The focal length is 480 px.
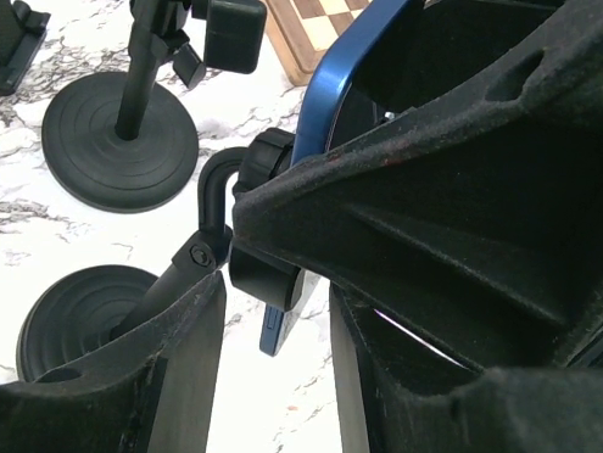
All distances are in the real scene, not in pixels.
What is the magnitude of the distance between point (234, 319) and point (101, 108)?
185 millimetres

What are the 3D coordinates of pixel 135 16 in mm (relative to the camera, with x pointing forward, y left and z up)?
(227, 80, 101)

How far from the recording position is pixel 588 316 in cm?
7.8

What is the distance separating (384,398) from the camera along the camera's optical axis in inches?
2.16

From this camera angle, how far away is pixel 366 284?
0.114 m

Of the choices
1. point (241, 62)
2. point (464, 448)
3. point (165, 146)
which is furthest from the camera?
point (165, 146)

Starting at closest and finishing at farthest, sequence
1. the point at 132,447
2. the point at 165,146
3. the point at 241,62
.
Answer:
the point at 132,447, the point at 241,62, the point at 165,146

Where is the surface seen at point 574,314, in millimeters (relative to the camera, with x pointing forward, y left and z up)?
(81, -46, -15)

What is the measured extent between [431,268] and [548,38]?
5.1 cm

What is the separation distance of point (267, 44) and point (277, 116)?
0.075 metres

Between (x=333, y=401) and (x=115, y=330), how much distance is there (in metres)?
0.182

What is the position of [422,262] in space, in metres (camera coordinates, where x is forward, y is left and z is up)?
(0.103, -0.026, -0.008)

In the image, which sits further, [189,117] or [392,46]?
[189,117]

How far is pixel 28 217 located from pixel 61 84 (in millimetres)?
107

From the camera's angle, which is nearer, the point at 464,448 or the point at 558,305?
the point at 464,448

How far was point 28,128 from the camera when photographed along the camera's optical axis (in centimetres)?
33.9

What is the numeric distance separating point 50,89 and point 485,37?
32.5 centimetres

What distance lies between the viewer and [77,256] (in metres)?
0.330

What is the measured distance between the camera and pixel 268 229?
11.8cm

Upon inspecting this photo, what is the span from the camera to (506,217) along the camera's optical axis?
87mm

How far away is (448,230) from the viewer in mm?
95

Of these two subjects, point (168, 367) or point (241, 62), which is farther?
point (241, 62)

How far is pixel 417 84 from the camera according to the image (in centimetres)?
16.2
